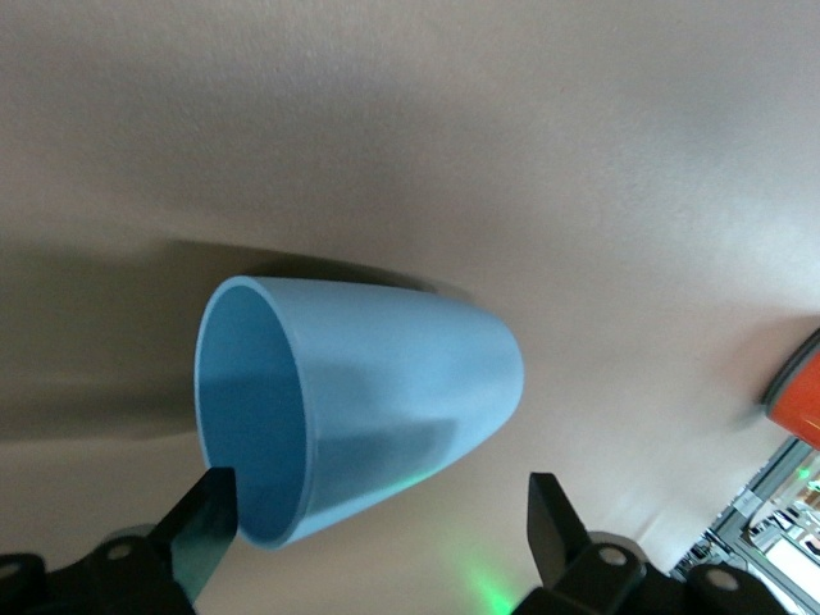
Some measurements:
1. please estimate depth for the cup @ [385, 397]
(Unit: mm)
Approximately 135 mm.
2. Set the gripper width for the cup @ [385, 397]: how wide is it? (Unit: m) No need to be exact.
About 0.07 m.
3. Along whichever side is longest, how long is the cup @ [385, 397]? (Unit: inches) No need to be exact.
Approximately 4 in.
